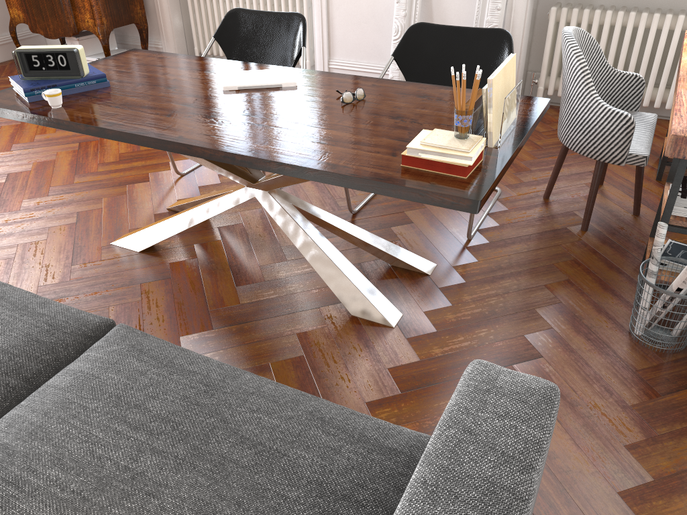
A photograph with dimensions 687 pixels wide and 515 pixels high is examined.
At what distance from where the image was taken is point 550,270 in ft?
8.88

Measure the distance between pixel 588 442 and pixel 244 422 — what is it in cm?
112

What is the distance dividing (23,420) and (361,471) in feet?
2.86

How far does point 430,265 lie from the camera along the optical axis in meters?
2.74

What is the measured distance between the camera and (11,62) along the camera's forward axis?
608 cm

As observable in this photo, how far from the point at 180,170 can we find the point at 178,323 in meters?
1.57

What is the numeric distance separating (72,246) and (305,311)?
52.1 inches

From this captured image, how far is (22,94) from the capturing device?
256cm

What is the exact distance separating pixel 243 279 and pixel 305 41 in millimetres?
1518

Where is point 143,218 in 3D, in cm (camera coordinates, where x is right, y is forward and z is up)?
(-108, 320, 28)

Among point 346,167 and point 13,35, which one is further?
point 13,35

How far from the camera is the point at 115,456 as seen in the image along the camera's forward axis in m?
1.40

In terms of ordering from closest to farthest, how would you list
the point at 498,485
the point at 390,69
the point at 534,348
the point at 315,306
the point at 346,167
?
the point at 498,485, the point at 346,167, the point at 534,348, the point at 315,306, the point at 390,69

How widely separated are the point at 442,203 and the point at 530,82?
3.50 metres

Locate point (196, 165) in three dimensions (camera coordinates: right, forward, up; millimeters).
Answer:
(-924, 3747, 663)

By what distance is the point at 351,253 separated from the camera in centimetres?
286

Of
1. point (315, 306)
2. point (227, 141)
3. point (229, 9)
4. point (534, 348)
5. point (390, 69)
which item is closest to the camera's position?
point (227, 141)

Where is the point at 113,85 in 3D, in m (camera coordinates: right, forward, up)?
(-1.04, 2.67, 0.83)

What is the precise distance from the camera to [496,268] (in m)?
2.73

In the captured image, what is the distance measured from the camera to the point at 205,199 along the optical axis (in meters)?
2.98

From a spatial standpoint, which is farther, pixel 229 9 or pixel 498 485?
pixel 229 9

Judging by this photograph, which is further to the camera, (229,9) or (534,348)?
(229,9)

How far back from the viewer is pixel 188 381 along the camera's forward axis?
161cm
